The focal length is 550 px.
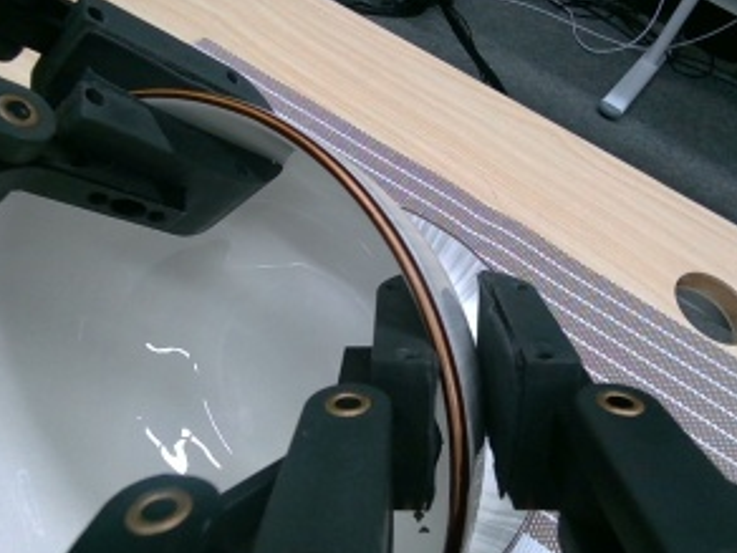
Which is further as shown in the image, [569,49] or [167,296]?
[569,49]

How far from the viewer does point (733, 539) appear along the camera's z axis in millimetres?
44

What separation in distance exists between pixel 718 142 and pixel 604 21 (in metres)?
0.60

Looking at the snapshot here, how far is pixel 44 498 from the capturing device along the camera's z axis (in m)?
0.12

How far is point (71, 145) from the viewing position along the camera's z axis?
9.0cm

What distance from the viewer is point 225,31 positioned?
37.3 cm

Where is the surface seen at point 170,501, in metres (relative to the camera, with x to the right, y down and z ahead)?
(-0.019, 0.022, 0.055)

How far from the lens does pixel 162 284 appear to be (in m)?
0.14

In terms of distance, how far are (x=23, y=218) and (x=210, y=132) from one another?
0.162 ft

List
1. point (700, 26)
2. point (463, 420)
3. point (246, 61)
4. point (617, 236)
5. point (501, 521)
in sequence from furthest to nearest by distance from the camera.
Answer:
point (700, 26)
point (246, 61)
point (617, 236)
point (501, 521)
point (463, 420)

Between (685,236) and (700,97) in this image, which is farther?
(700,97)

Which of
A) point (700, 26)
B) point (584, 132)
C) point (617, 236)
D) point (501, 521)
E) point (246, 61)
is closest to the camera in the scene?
point (501, 521)

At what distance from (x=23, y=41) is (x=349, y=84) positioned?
0.923 feet

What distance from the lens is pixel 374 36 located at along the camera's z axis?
40.4cm

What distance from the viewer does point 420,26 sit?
5.245 ft

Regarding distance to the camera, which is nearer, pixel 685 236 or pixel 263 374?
pixel 263 374

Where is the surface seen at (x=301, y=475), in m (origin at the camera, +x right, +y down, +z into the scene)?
(-0.007, 0.020, 0.055)

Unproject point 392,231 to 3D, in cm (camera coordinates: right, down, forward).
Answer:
(0.4, -0.7, 8.3)

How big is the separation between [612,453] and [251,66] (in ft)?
1.15

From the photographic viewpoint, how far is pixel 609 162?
14.43 inches

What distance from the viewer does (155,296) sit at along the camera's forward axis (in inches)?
5.54

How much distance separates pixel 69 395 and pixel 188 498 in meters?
0.10

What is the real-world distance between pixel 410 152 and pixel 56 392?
24.6cm
